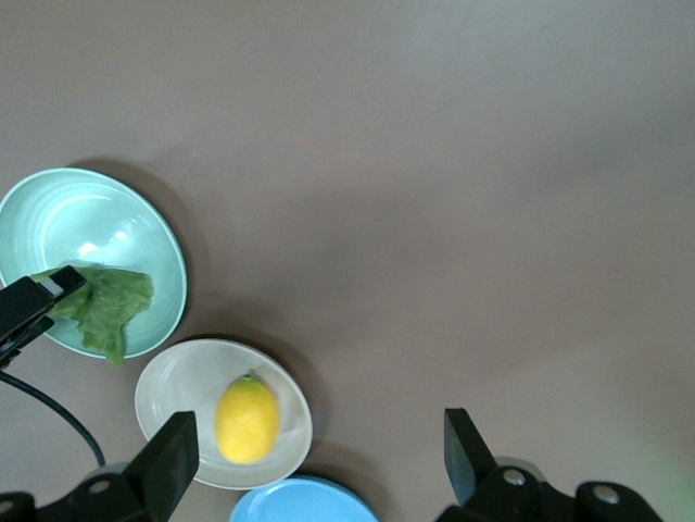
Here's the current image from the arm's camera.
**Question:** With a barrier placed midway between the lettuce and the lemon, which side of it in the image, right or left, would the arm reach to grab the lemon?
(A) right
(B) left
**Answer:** A

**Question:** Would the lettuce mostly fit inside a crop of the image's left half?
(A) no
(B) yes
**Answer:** B

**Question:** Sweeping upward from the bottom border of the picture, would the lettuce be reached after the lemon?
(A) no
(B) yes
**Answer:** B

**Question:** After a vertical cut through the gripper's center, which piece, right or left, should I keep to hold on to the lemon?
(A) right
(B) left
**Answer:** B

